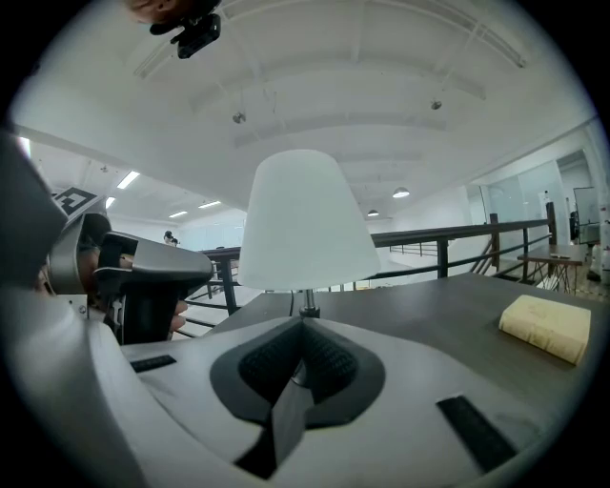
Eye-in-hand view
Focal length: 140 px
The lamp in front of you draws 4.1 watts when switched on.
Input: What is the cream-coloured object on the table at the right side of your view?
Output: A thick book
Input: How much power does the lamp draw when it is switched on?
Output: The lamp draws 4.1 watts when switched on.
Input: Tell me whether the shade @ [305, 222] is closer to the camera than the thin metal stem @ [309, 301].
Output: yep
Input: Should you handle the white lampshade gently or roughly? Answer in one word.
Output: Gently
Input: i need the depth for the point at [312, 129]
(in m) Number only.
Output: 2.67
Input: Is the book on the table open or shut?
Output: The book is shut.
Input: Distance of the point at [418, 174] from the lens? (in m) Number only.
Output: 3.76
Input: the point at [269, 132] vs the point at [337, 143], which is further away
Output: point at [337, 143]
